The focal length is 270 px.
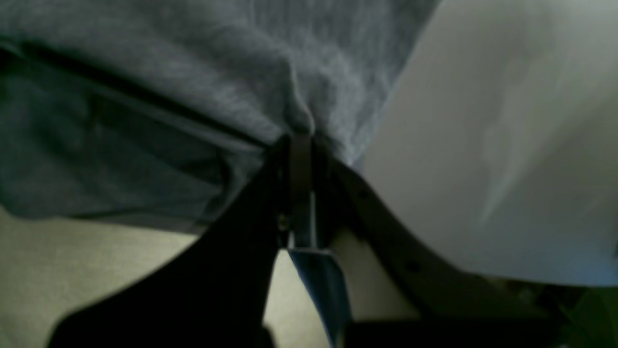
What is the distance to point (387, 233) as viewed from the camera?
2.61 inches

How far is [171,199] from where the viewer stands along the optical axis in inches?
6.14

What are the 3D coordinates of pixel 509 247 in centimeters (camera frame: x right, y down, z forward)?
(24.1, 8.8, 31.7)

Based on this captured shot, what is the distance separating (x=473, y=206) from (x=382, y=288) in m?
0.263

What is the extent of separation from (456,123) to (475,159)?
0.160ft

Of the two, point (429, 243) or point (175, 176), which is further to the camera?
point (429, 243)

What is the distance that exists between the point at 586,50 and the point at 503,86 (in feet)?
0.328

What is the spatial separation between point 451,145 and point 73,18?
267 mm

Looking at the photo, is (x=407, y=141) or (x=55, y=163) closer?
(x=55, y=163)

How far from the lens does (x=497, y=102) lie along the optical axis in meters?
0.234

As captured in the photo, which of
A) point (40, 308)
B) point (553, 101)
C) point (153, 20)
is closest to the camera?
point (153, 20)

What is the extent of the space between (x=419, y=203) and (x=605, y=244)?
1.190 ft

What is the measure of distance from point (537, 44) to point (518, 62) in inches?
0.89

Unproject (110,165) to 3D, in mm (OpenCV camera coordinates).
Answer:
(-109, -5, 144)

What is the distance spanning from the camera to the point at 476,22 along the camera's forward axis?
7.86 inches

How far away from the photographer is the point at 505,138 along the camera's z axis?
25.3cm

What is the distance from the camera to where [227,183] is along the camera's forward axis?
0.156m

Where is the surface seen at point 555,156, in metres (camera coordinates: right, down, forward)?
(0.268, -0.019, 0.284)

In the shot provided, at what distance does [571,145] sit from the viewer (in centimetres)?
28.5

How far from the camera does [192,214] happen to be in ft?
0.530

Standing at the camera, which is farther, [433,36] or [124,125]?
[433,36]

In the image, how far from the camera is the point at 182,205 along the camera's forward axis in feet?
0.520

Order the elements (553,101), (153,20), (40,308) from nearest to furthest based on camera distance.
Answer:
1. (153,20)
2. (40,308)
3. (553,101)
